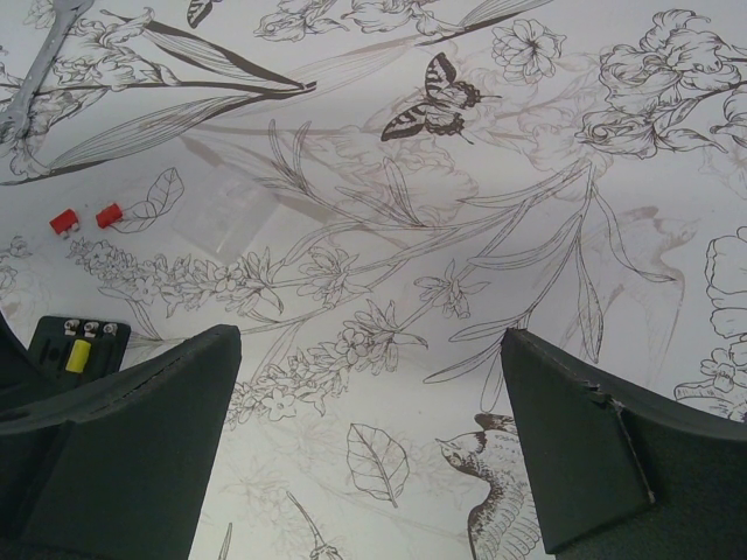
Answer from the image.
Should you shift left or right to be lined up with the red fuse at (110,215)?
A: left
B: right
=> A: left
how much to nudge the hand left or right for the yellow fuse at (82,349)
A: left by 178mm
B: right by 178mm
=> A: left by 178mm
Do we move right or left to line up with the wrench at (14,119)?
A: right
B: left
=> B: left
Determine the axial distance between the fingertips and the yellow fuse at (82,349).
A: 40mm
B: 67mm
=> B: 67mm
